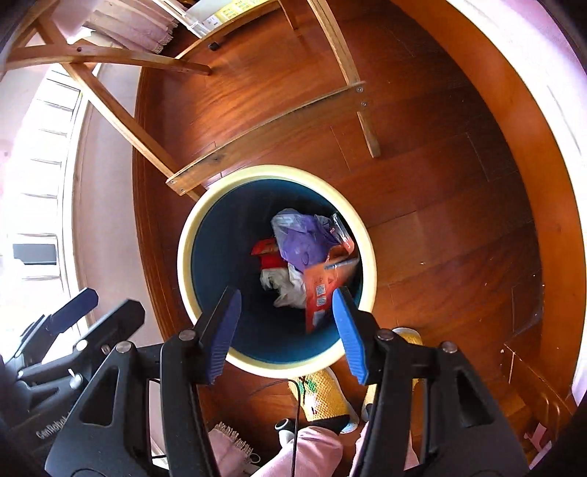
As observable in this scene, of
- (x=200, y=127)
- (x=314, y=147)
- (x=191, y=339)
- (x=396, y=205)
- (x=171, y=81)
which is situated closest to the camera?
(x=191, y=339)

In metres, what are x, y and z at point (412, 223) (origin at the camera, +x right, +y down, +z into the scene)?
(0.251, -0.012, 0.401)

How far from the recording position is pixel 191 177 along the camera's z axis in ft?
1.32

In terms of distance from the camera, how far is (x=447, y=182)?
1.219ft

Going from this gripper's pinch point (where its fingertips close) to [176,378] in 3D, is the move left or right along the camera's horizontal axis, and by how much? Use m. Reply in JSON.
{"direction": "left", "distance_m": 0.035}

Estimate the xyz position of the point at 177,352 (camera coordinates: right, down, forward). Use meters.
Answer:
(-0.038, 0.043, 0.063)

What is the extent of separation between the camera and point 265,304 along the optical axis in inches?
15.48

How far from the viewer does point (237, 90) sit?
0.57m

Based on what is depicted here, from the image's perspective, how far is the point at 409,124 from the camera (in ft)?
1.31

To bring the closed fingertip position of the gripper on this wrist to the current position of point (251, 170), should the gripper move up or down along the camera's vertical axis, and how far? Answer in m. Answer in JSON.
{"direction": "up", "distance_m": 0.101}

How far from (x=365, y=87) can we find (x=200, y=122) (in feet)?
1.73

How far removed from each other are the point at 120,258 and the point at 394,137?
2.482 feet

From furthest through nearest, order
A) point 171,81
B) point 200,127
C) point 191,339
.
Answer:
1. point 171,81
2. point 200,127
3. point 191,339

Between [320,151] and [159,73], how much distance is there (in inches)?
36.78

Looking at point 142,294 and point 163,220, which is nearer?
point 142,294

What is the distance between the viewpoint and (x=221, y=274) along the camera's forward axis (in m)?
0.34

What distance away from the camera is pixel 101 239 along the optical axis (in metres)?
0.46

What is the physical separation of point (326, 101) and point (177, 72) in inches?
31.49

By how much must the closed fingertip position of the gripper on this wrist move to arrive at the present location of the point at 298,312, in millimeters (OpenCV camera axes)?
(20, 118, 276)

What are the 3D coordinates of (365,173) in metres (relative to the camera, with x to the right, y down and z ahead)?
(0.164, -0.117, 0.438)

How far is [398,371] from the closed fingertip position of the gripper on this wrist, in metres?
0.08

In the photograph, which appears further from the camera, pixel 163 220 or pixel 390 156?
pixel 163 220

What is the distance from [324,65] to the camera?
1.559 ft

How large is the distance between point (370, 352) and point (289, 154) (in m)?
0.48

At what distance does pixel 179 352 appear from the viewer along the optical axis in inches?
2.50

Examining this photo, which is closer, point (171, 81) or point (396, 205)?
point (396, 205)

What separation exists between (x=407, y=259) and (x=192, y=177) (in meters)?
0.46
